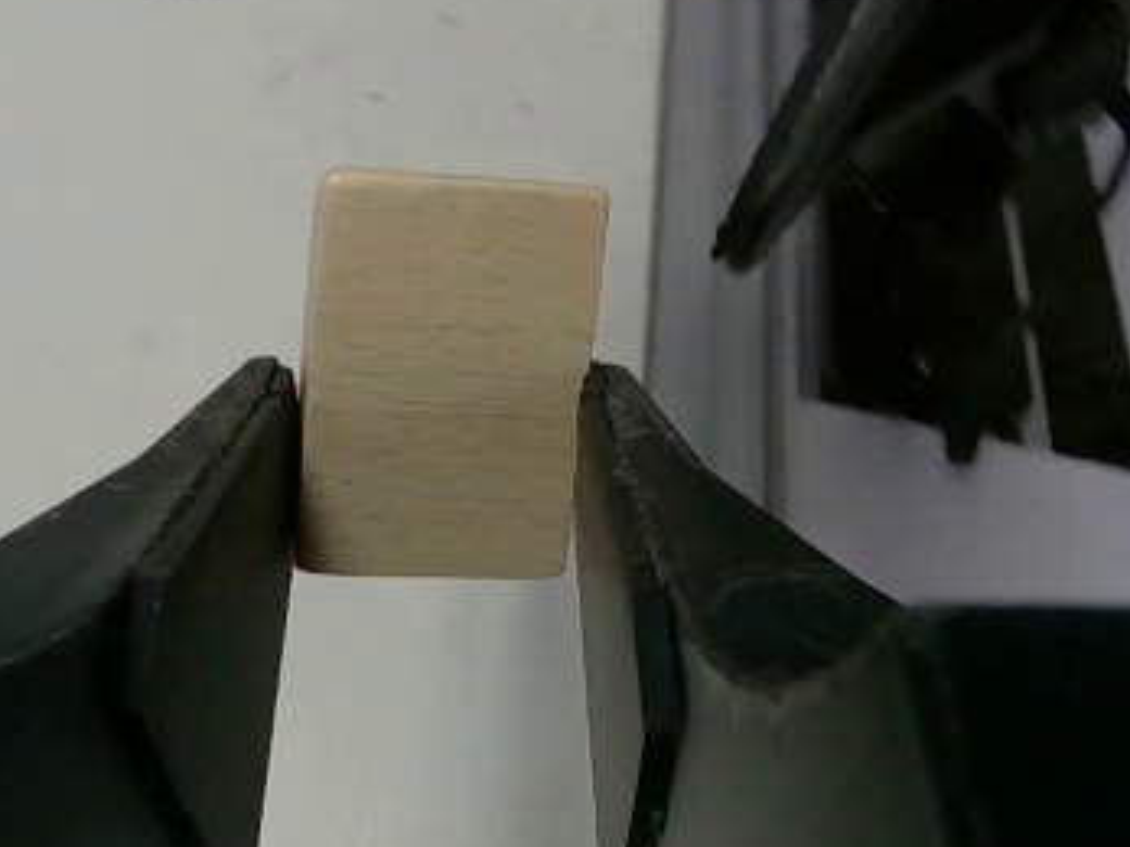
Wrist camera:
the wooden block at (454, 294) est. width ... 0.029 metres.
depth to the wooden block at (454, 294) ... 0.133 metres.
